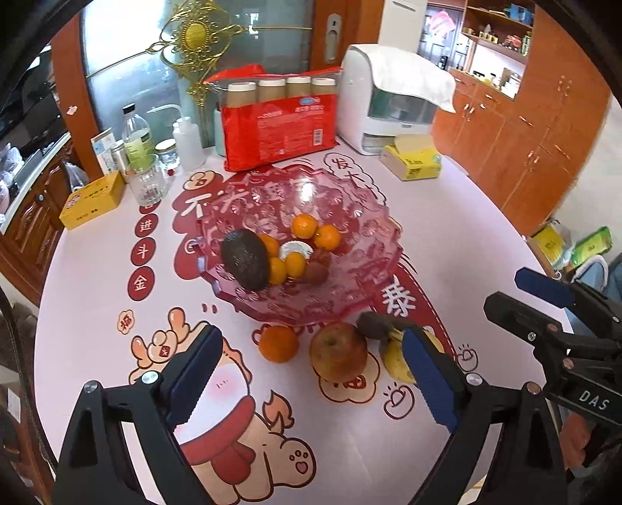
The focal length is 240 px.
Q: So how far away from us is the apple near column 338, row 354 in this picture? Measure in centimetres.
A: Close to 22.9 centimetres.
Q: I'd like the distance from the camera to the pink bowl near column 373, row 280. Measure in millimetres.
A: About 281 millimetres from the camera.
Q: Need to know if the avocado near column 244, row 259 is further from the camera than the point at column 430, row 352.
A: Yes
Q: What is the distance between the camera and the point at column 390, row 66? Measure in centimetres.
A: Approximately 36.2 centimetres.
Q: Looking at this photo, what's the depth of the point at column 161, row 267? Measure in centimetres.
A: I'd say 33.2 centimetres.
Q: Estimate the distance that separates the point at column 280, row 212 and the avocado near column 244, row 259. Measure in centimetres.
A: Roughly 16.1 centimetres.
